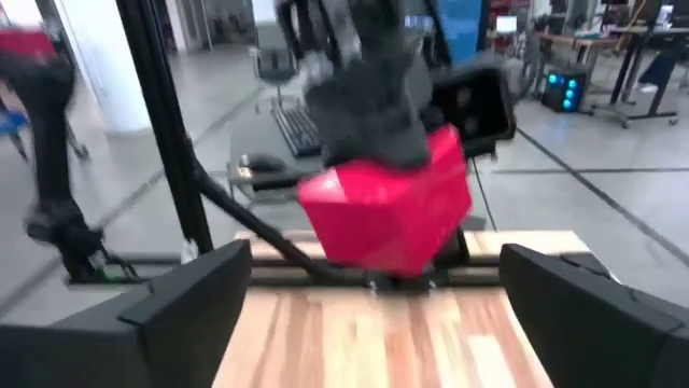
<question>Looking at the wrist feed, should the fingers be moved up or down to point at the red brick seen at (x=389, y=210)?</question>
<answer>Up</answer>
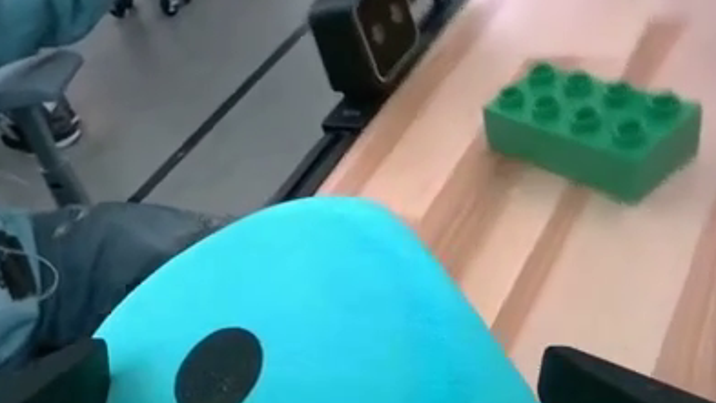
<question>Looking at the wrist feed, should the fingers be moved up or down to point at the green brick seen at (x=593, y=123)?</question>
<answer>Up</answer>
